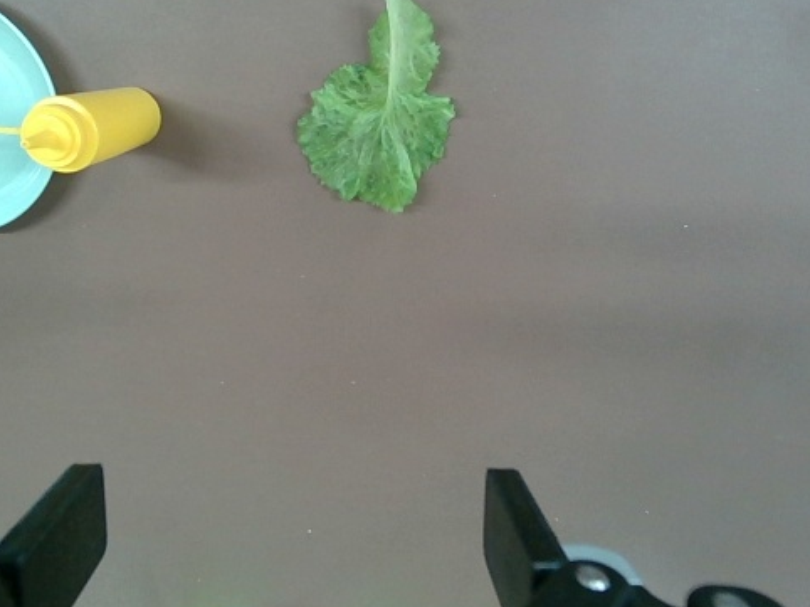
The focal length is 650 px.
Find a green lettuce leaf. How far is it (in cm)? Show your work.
Pixel: (375, 131)
Edge pixels: (332, 189), (435, 41)
Apparent size = √((435 − 332)² + (189 − 41)²) = 180 px
Real size ≈ 14.2 cm
Depth = focal length × real size ÷ apparent size = 650 × 14.2 ÷ 180 = 51.3 cm
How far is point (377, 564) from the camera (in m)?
0.652
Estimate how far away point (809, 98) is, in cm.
50.9
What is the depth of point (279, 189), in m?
0.551
